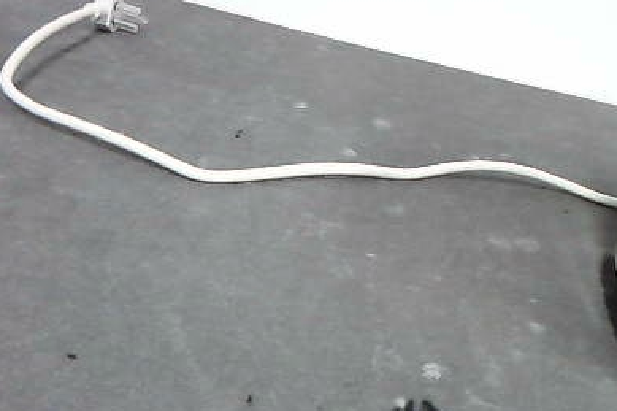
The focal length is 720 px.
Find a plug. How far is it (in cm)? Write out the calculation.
Position in the image: (114, 16)
Opposite edges: (96, 9), (140, 12)
Span in pixels = √((140 − 96)² + (12 − 9)²) = 44 px
Actual span ≈ 3.6 cm
Depth = focal length × actual span / span in pixels = 720 × 3.6 / 44 = 58.9 cm
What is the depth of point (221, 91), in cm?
57.1
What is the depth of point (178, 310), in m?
0.341
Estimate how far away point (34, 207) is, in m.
0.387
